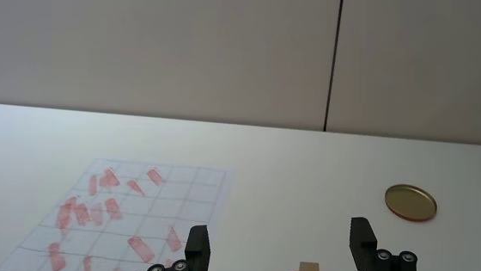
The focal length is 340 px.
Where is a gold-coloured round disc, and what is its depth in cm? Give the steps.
Pixel: (407, 200)
Edges: (386, 194), (435, 211)
Apparent size = sqrt((435 - 386)**2 + (211 - 194)**2) = 52 px
Physical size ~ 6.4 cm
Depth = focal length * physical size / apparent size = 340 * 6.4 / 52 = 41.8 cm
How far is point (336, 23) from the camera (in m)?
0.49
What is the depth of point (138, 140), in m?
0.54
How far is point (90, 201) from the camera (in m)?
0.43
